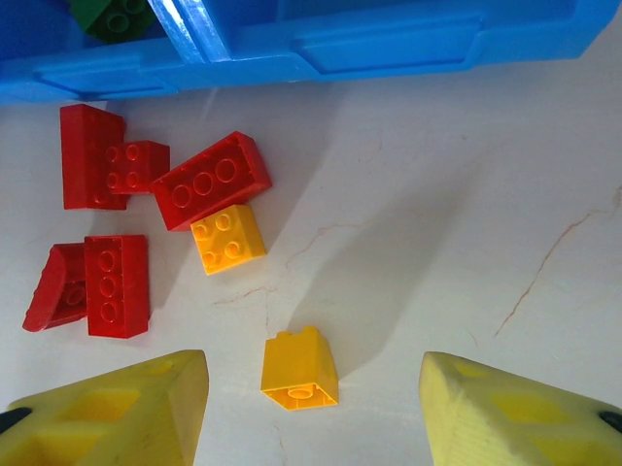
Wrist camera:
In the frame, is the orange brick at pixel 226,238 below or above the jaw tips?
Above.
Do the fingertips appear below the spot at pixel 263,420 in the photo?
No.
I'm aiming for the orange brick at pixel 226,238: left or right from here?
left
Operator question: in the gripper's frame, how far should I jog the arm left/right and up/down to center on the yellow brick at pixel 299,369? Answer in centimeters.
left 0.7 / down 7.6
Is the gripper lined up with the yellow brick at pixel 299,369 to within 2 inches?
No.
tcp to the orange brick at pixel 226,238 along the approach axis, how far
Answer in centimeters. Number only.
11.8
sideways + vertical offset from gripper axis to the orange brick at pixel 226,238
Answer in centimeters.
left 4.8 / down 2.5
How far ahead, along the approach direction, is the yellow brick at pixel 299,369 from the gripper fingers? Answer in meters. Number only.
0.072
